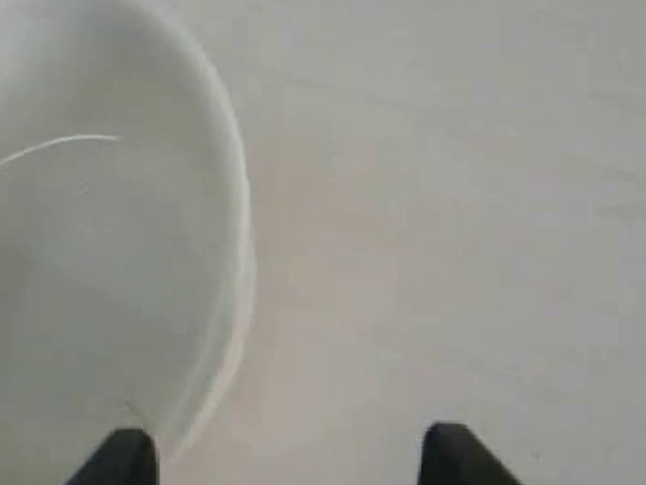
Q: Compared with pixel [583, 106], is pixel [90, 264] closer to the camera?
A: no
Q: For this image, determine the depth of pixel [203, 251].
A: roughly 20.9 cm
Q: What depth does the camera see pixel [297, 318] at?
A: roughly 19.7 cm
